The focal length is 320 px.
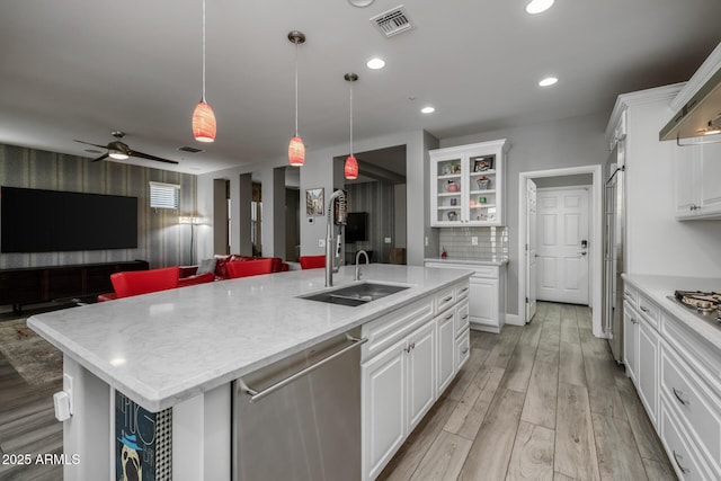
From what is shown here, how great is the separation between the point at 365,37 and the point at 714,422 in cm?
279

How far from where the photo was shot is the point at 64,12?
2100 mm

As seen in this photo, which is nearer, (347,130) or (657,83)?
(657,83)

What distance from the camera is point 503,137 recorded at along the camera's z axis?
4359 millimetres

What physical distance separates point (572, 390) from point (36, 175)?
27.1 ft

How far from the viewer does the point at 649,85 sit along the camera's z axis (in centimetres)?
304

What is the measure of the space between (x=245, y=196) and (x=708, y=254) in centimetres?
686

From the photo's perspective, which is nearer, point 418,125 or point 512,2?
point 512,2

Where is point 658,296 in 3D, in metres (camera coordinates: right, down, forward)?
(1.66, 0.31, 1.77)

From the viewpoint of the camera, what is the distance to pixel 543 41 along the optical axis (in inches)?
94.7

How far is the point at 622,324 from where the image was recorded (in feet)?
9.12

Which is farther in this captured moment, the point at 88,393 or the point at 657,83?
the point at 657,83

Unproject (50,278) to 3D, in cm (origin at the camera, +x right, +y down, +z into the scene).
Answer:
(-521, 64, 534)

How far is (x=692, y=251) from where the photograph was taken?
7.91ft

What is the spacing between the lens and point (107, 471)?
1173 millimetres

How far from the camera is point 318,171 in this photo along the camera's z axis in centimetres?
557

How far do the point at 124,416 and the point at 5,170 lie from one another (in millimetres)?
6794

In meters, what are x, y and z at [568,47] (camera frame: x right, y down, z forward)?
(1.62, -1.50, 2.48)

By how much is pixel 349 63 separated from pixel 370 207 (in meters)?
6.00

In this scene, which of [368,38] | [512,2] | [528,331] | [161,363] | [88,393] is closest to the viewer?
[161,363]

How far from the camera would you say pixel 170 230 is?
7.30 meters

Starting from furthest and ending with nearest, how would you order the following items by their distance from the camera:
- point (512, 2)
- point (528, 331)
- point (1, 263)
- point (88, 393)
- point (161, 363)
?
1. point (1, 263)
2. point (528, 331)
3. point (512, 2)
4. point (88, 393)
5. point (161, 363)

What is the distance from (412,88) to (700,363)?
9.54 ft
